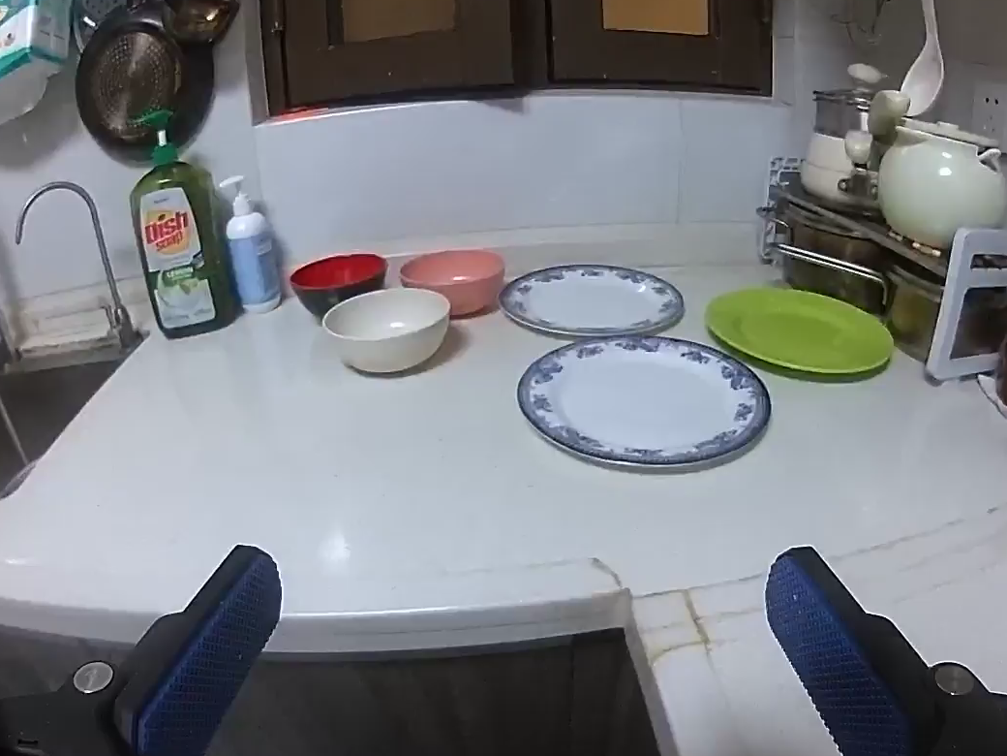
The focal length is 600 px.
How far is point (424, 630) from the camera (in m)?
0.322
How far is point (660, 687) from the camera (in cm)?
26.2
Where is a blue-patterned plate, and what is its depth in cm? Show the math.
Location: (619, 399)
Edges: (519, 402), (770, 402)
Apparent size = 770 − 519 = 251 px
True size ≈ 21.1 cm
Depth = focal length × true size ÷ apparent size = 600 × 21.1 ÷ 251 = 50.4 cm
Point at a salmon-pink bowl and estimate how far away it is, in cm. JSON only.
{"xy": [463, 286], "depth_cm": 63.7}
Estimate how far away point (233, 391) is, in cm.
54.9
